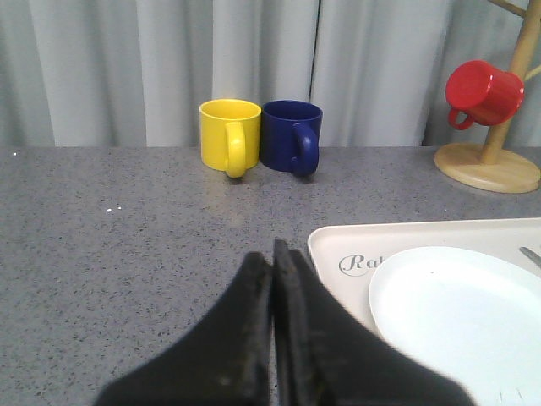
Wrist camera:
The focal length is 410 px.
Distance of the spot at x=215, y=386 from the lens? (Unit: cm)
about 6.0 centimetres
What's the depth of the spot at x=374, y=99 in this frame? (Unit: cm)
about 66.7 centimetres
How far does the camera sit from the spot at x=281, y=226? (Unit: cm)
about 48.1 centimetres
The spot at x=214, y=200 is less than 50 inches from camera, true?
yep
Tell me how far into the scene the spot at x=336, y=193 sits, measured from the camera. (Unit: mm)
about 554 millimetres
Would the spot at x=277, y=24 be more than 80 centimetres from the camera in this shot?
nope
